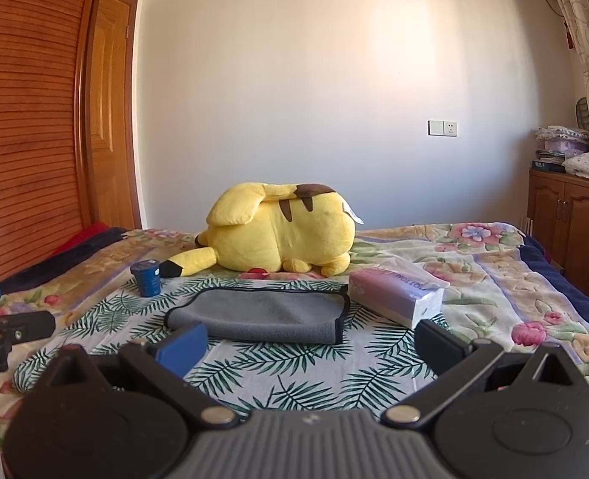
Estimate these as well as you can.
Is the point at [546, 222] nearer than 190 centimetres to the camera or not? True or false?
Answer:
True.
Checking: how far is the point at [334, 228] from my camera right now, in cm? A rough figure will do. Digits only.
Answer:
72
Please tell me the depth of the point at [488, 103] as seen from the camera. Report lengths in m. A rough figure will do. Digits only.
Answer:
1.38
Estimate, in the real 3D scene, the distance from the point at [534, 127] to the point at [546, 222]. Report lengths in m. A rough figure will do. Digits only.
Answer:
0.56
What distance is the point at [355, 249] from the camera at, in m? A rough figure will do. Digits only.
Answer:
0.88
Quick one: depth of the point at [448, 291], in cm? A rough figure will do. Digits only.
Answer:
58
